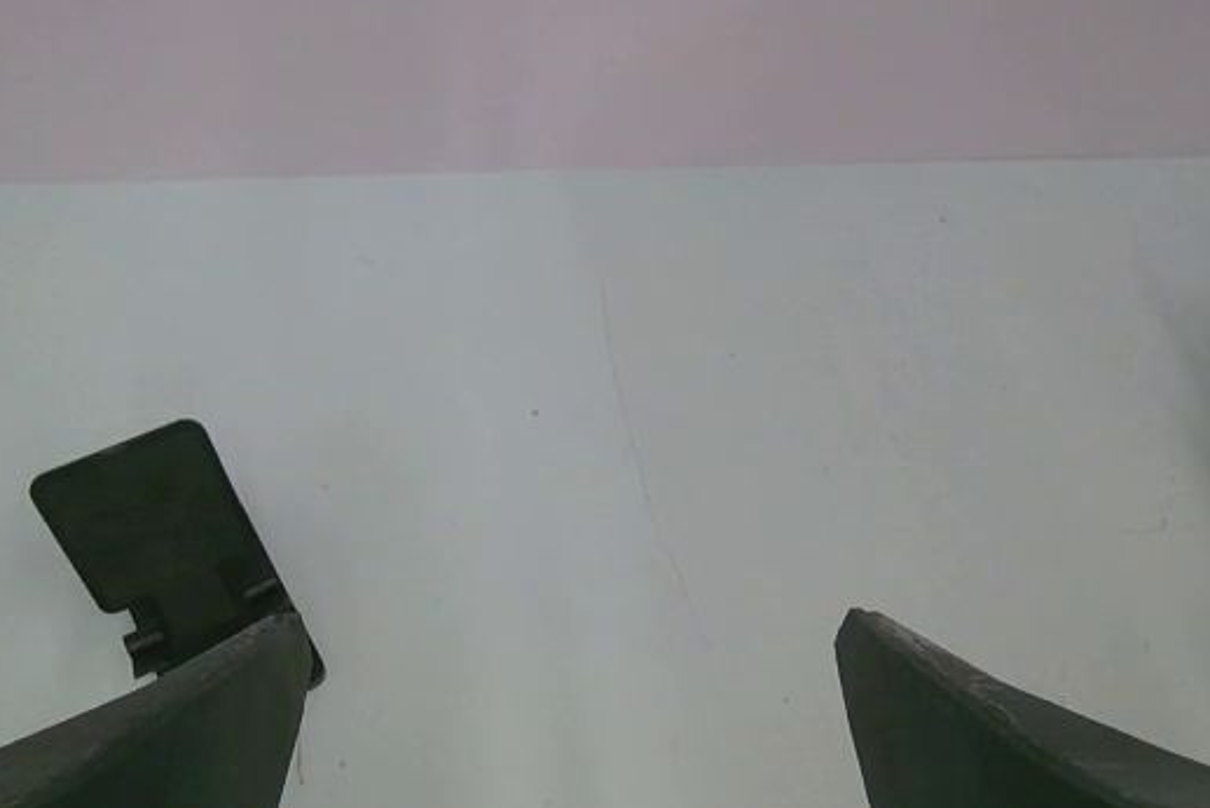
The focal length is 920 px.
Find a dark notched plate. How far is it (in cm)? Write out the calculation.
Pixel: (146, 516)
Opposite edges: (86, 584), (240, 505)
Span in the image = sqrt((240 - 86)^2 + (584 - 505)^2) = 173 px
True span ≈ 6.8 cm
Depth = focal length * true span / span in the image = 920 * 6.8 / 173 = 36.2 cm
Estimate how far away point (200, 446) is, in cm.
36.5
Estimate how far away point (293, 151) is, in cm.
58.2
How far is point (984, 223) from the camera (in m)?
0.63
